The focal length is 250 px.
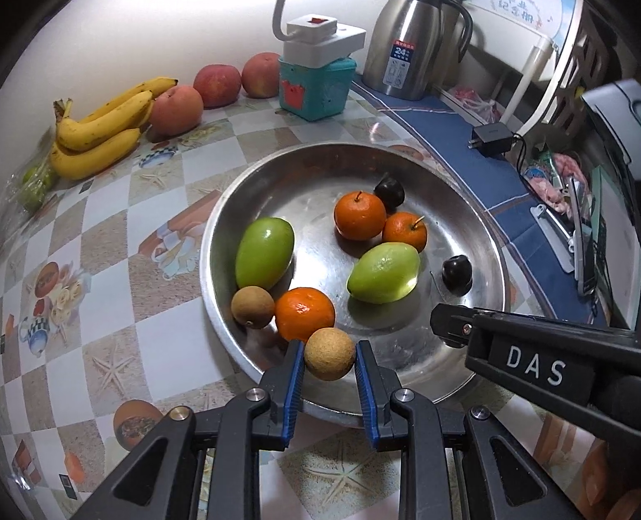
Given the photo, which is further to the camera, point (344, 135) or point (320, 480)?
point (344, 135)

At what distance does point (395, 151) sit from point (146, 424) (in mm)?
314

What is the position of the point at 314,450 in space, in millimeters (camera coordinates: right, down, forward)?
(-5, 118, 125)

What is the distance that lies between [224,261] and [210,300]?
33 mm

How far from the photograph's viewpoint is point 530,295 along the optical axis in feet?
0.657

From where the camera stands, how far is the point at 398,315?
0.585 ft

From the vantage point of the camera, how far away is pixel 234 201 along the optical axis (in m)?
0.180

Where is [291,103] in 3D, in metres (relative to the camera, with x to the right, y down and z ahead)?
(-0.039, -0.209, 0.289)

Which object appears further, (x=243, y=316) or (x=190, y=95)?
(x=190, y=95)

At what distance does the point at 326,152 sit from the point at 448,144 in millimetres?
220

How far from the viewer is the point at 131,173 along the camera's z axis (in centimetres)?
22.5

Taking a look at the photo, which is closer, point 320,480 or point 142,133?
point 320,480

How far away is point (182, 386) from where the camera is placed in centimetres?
13.6

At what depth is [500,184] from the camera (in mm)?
293

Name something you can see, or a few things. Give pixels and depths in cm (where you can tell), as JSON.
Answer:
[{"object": "brown longan", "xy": [252, 307], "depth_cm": 13.6}, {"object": "tan longan", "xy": [329, 353], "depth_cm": 10.5}, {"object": "power strip", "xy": [329, 47]}, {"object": "steel thermos", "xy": [413, 43]}, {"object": "charger", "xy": [494, 136], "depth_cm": 29.9}, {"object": "steel bowl", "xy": [483, 233], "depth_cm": 19.3}]

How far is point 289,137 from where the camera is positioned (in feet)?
0.893

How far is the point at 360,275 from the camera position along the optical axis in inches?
6.26

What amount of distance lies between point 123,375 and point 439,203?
309mm
